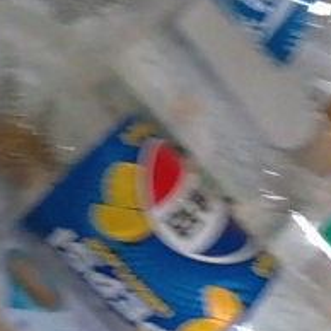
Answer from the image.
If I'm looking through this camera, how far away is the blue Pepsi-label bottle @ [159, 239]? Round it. approximately 22 cm
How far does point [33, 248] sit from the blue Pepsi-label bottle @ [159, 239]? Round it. approximately 5 cm
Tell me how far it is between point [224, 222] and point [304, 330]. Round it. approximately 10 cm
